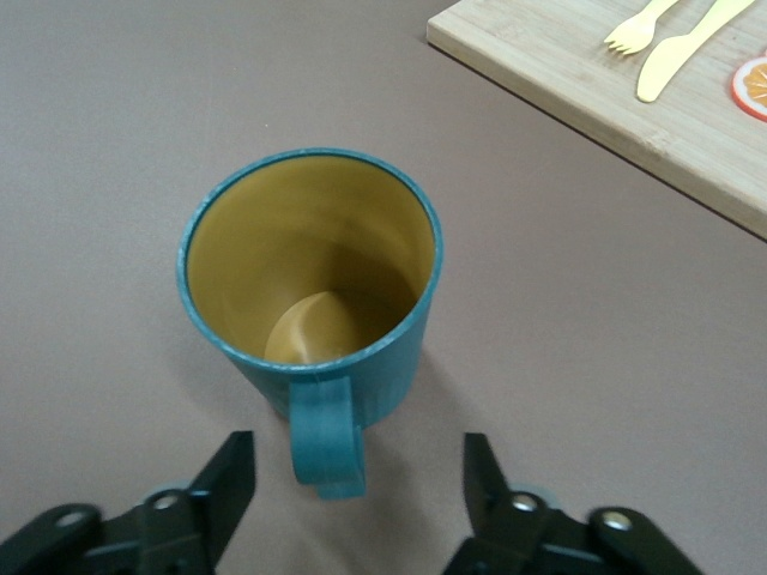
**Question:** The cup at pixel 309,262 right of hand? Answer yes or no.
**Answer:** No.

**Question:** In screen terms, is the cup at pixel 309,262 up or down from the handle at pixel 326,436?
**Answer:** Up.

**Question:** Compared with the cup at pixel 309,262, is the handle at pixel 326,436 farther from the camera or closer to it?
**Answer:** Closer.

